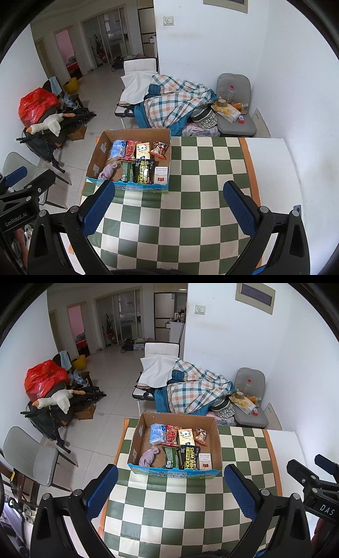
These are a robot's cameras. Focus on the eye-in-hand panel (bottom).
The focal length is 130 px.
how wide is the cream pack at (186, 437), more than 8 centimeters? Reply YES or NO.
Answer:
NO.
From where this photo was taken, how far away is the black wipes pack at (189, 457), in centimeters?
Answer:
50.5 centimeters.
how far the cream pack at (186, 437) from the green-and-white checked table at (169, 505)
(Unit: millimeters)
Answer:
291 millimeters.
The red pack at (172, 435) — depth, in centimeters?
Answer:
57.7 centimeters.
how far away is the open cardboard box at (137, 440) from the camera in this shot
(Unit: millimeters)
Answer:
533 millimeters.
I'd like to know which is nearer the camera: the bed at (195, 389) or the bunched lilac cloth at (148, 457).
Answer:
The bunched lilac cloth.
